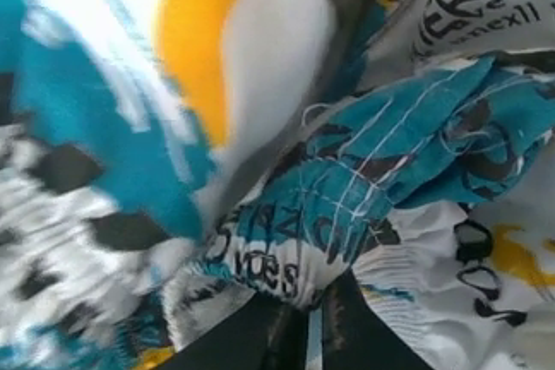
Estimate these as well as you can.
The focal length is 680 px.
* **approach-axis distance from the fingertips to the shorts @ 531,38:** 16 millimetres
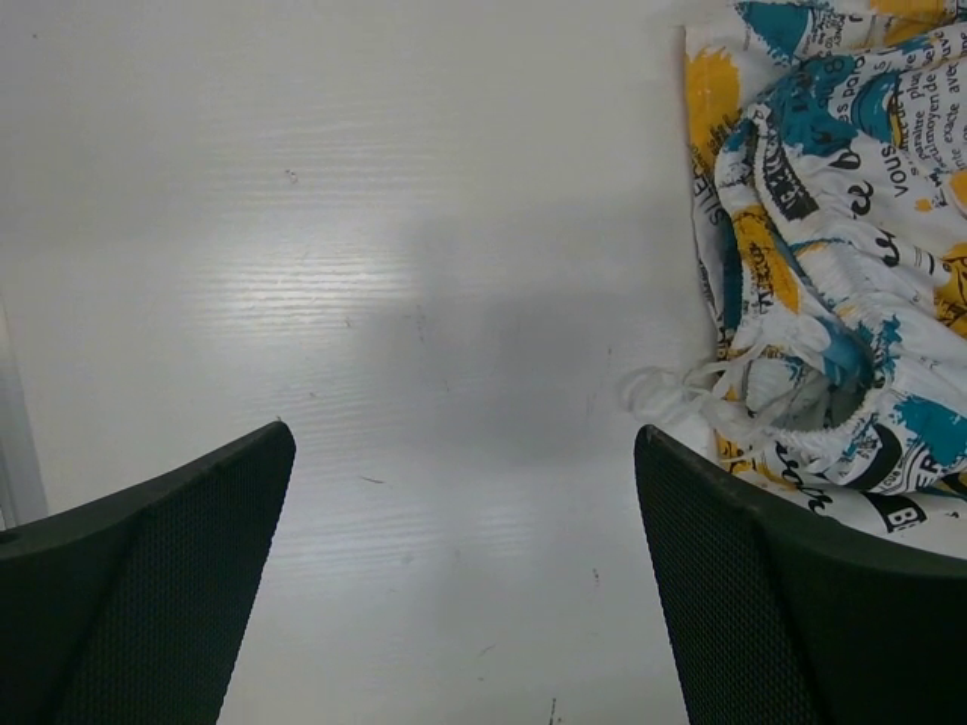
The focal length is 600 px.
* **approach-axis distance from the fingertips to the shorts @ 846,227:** 158 millimetres
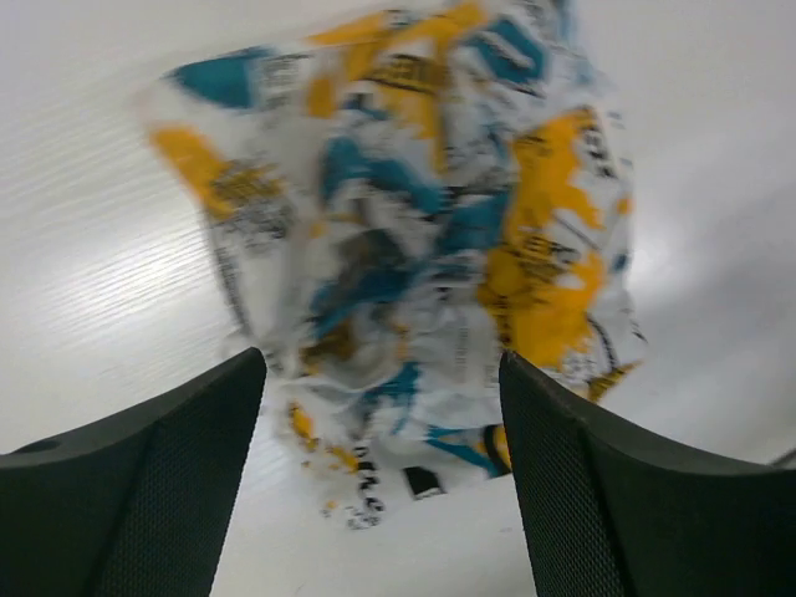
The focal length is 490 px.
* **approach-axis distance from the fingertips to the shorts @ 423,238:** 103 millimetres
